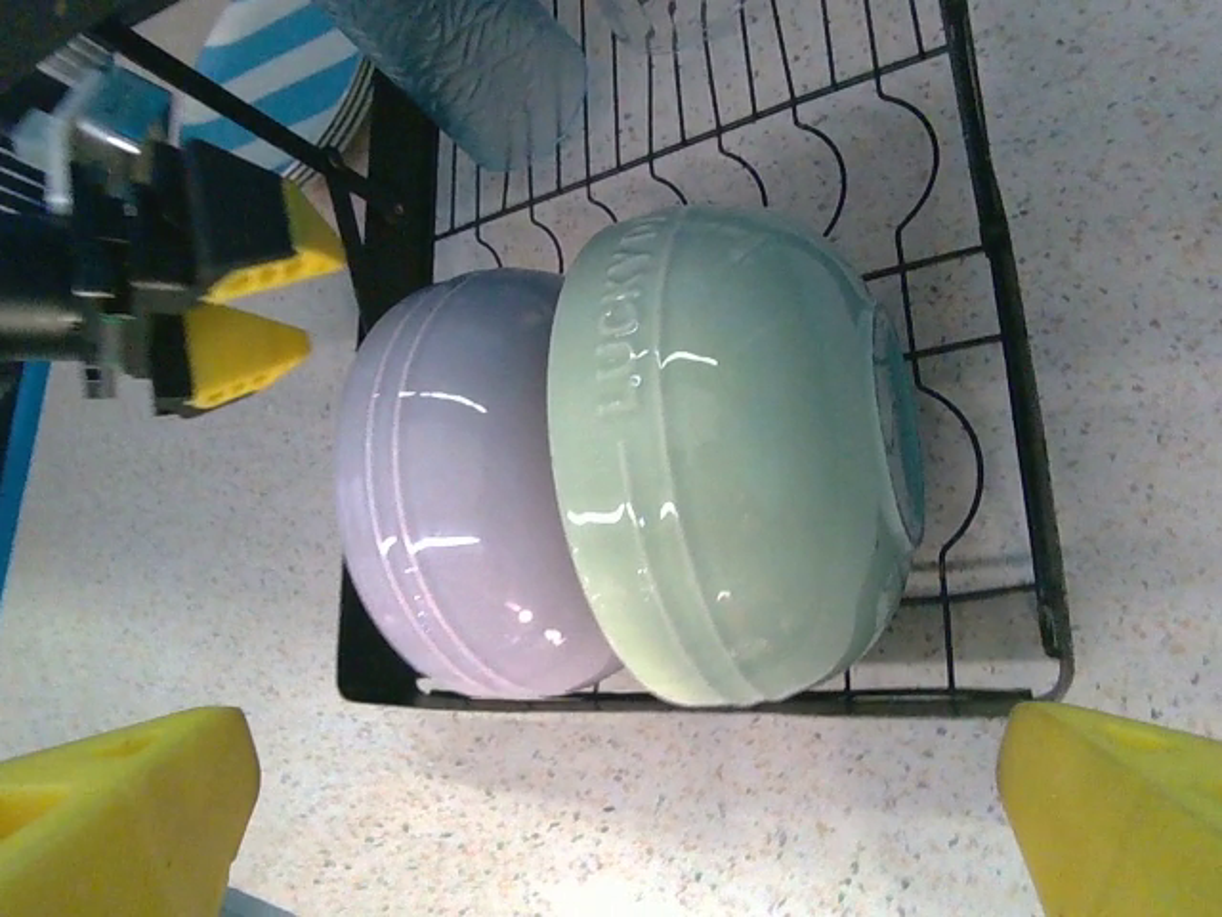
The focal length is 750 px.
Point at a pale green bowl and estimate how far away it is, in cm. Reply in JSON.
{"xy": [739, 491], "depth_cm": 17.0}
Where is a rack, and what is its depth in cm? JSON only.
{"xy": [833, 113], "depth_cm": 33.5}
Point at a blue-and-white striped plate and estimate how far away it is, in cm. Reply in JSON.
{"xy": [273, 52], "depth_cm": 53.1}
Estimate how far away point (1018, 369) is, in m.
0.275
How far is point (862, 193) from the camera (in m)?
0.325
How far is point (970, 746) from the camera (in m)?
0.271
